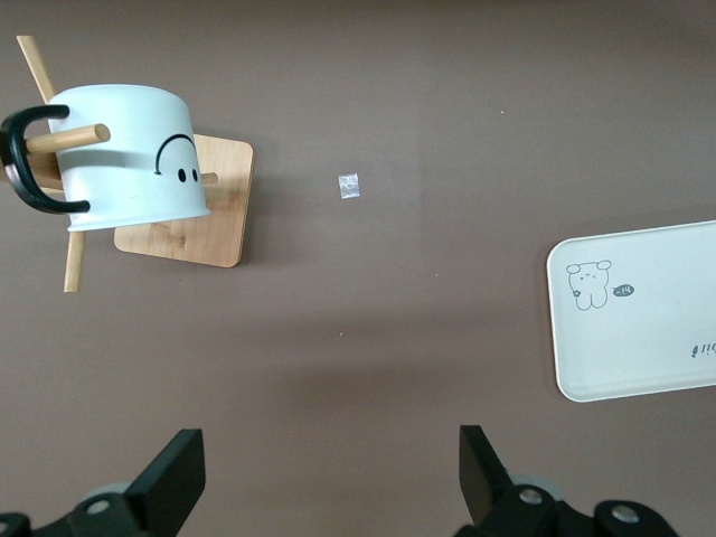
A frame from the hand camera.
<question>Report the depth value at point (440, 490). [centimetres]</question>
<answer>59.1 centimetres.</answer>
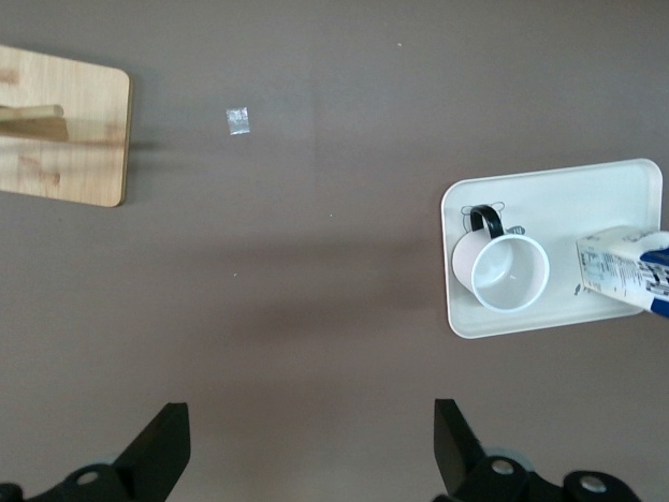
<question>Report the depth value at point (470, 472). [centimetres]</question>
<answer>10.7 centimetres.</answer>
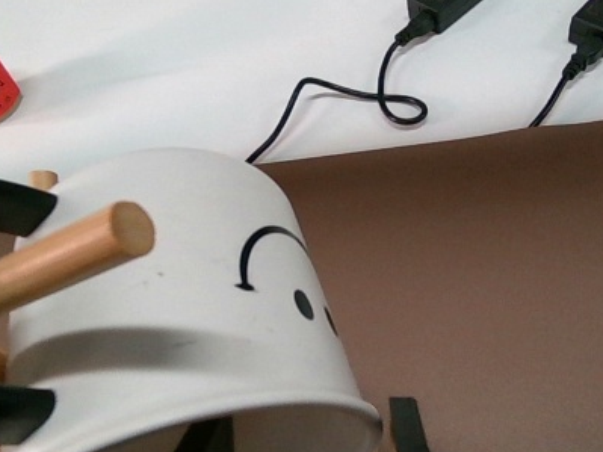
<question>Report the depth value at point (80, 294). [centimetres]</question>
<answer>13.9 centimetres.</answer>
